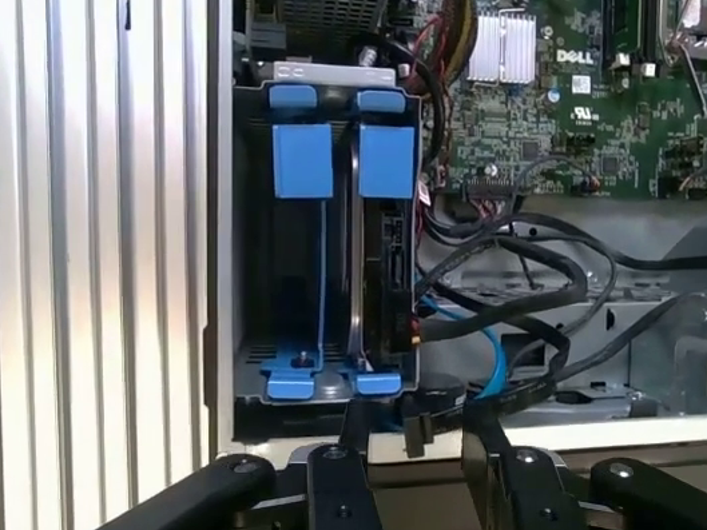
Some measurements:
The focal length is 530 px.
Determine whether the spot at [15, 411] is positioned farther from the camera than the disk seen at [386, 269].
yes
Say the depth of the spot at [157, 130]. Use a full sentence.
The distance between the lens and the spot at [157, 130] is 339 millimeters.
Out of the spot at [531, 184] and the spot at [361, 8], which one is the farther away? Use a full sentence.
Between the spot at [531, 184] and the spot at [361, 8], the greater distance from the camera belongs to the spot at [531, 184].
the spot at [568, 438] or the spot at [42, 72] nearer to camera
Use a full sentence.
Looking at the spot at [568, 438] and the spot at [42, 72], the camera sits closer to the spot at [568, 438].
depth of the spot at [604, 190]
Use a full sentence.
The photo places the spot at [604, 190] at a depth of 349 millimeters.
